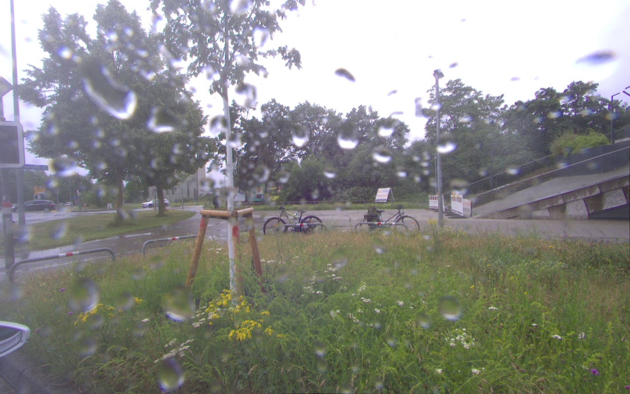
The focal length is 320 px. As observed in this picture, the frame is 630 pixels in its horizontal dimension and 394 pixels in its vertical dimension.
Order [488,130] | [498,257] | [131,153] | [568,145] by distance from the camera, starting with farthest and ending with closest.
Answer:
[488,130] > [131,153] > [568,145] > [498,257]

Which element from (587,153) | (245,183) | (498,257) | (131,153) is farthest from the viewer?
(245,183)

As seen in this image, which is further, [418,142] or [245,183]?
[245,183]

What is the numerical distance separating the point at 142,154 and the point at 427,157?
35.0 m

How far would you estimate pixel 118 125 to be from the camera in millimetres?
14585

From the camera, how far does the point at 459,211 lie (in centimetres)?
1661

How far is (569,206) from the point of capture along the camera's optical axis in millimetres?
13141

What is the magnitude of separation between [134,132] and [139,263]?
11.5 meters

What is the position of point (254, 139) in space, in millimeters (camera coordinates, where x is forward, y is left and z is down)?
(50017, 9471, -9543)

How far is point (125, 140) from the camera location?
57.2 ft

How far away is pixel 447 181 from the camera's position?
137 ft

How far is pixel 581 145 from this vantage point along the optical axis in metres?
16.5

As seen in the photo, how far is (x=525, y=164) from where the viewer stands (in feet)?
112

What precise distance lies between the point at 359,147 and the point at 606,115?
28.7m

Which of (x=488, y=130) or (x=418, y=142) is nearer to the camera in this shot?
(x=488, y=130)

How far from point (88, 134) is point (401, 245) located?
614 inches

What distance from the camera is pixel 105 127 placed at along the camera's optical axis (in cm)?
1465

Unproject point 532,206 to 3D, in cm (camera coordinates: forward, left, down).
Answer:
(1385, -935, 13)

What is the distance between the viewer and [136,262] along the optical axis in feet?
20.2

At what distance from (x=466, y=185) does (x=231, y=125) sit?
4313cm

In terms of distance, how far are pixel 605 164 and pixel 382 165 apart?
1128 inches

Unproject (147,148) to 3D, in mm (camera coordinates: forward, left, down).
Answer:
(16022, 8337, -2585)

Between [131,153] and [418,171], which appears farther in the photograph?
[418,171]
